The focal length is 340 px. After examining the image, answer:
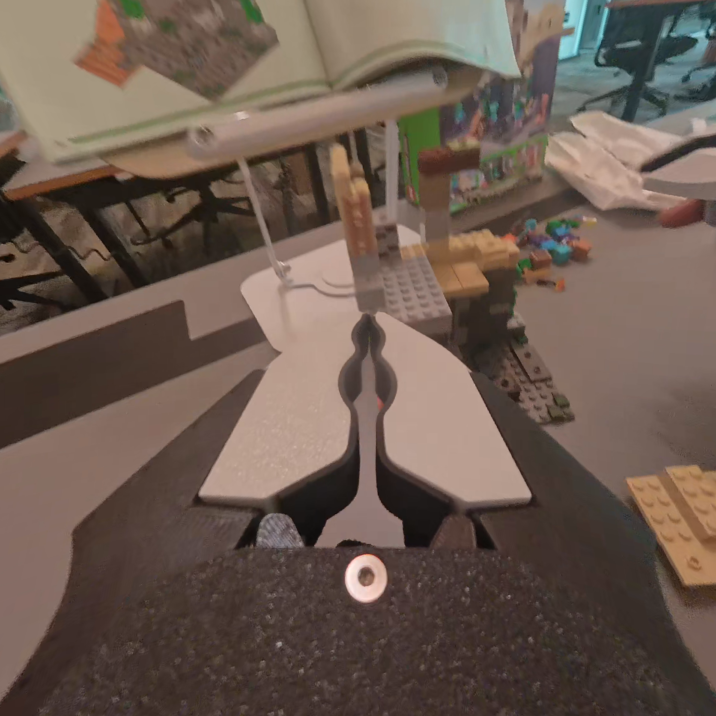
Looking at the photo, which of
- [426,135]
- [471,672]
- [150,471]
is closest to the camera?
[471,672]

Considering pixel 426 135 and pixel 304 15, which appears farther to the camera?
pixel 426 135

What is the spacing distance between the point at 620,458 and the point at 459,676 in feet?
0.728

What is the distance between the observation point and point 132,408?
11.99 inches

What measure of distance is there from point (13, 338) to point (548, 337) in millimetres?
569

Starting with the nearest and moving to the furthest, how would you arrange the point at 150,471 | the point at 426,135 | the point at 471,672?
the point at 471,672 → the point at 150,471 → the point at 426,135

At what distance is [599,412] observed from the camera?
0.229m

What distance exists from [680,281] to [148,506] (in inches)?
16.47

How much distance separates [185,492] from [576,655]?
0.211 ft

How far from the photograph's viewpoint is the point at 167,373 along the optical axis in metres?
0.329

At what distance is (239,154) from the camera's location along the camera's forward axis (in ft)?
0.833

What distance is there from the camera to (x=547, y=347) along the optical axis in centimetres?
27.5

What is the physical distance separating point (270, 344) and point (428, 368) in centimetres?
25.9

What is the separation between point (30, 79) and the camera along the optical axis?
20.4 cm

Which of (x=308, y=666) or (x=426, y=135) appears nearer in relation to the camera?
(x=308, y=666)

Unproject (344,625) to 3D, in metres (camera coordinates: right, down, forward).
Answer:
(-0.001, 0.034, 0.047)

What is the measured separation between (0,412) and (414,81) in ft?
1.498

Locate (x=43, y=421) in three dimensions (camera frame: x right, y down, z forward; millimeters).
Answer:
(-268, 52, 311)

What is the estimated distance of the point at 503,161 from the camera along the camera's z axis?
0.450 m

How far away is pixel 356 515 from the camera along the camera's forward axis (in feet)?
0.695

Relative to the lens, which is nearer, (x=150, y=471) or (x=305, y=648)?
(x=305, y=648)

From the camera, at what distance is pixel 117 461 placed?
26.9cm

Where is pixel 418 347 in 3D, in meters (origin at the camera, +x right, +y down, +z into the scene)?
(0.019, -0.004, 0.104)
